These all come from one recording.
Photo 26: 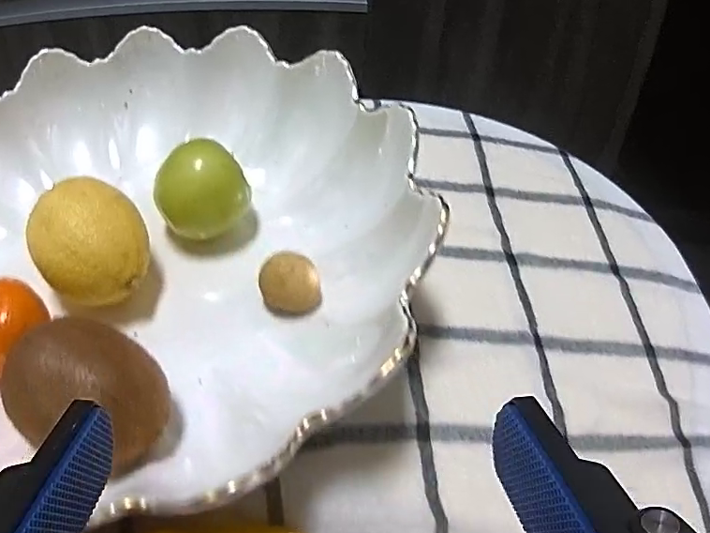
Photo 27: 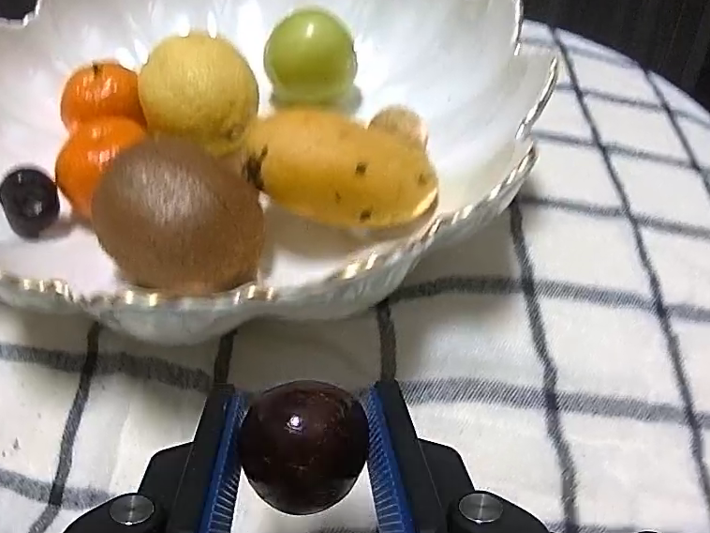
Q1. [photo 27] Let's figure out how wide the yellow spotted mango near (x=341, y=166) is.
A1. 41 millimetres

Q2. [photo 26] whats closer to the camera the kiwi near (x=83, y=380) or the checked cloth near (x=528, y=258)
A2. The kiwi

